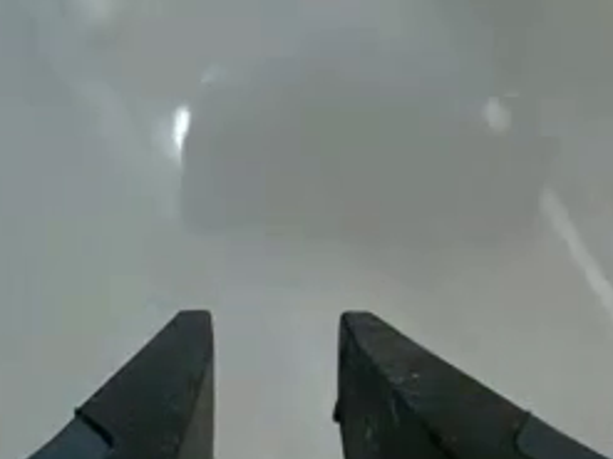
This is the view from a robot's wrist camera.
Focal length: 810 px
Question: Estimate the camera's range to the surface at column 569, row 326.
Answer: Its depth is about 230 millimetres.

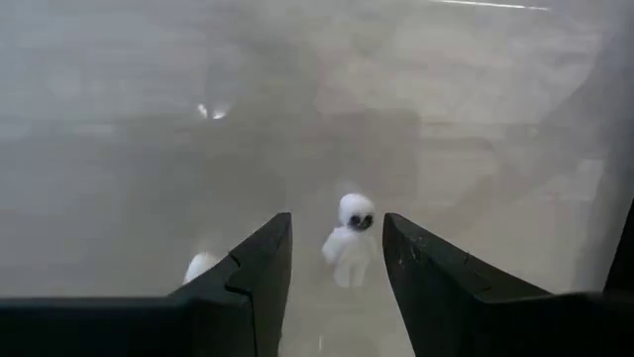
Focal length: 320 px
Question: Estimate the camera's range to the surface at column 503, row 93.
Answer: Its depth is about 119 millimetres.

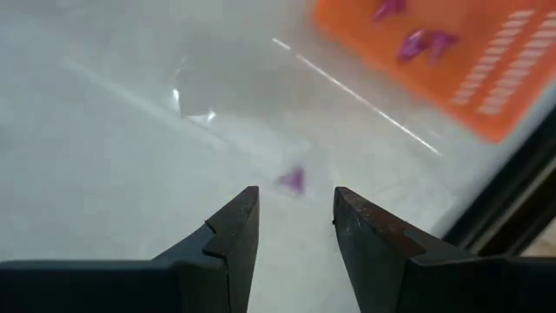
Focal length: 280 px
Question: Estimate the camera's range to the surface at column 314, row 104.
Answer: Its depth is about 219 millimetres.

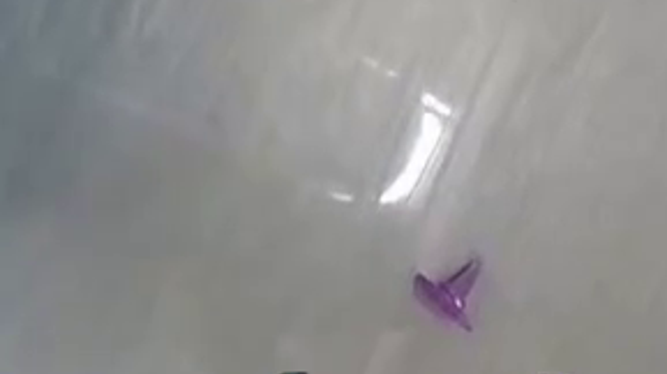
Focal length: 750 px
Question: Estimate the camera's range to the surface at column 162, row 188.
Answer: Its depth is about 224 millimetres.

